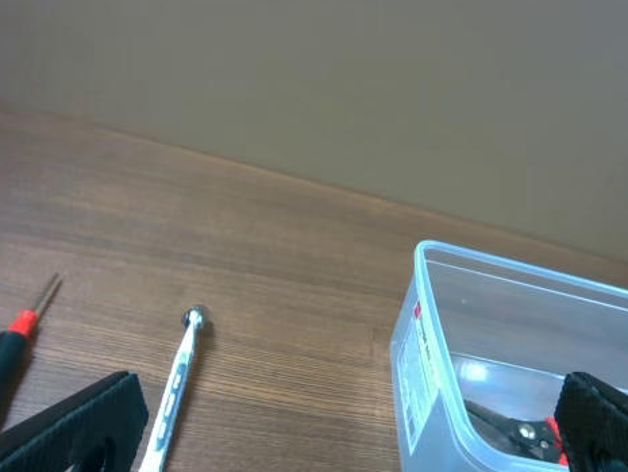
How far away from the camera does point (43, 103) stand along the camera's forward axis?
0.592 meters

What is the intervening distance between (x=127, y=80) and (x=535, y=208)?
578mm

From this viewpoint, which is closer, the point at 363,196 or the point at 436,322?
the point at 436,322

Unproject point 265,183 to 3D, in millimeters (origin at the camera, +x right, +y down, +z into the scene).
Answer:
(-61, -68, 574)

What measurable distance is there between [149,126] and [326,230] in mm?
281

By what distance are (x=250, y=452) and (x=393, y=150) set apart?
16.93 inches

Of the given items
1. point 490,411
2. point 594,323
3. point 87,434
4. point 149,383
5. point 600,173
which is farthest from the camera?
point 600,173

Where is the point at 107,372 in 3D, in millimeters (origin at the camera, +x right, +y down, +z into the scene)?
(-130, 86, 289)

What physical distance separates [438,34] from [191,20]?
0.292m

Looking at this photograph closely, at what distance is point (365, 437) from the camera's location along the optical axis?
0.287 m

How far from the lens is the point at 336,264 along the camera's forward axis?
1.495 feet

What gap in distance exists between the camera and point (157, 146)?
1.931 ft

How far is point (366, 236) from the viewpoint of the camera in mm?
521

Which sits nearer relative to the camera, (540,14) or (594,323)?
(594,323)

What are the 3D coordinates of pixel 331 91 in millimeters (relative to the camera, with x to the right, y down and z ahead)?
(23, -182, 554)

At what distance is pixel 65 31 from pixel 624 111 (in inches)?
27.64

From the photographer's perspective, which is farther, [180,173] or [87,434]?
[180,173]

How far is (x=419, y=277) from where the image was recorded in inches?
11.35

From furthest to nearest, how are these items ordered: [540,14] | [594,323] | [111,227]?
1. [540,14]
2. [111,227]
3. [594,323]

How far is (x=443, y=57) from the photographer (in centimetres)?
52.1

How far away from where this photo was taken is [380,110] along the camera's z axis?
560mm

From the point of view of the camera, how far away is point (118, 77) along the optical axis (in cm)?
56.8

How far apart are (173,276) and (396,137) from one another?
0.342 meters
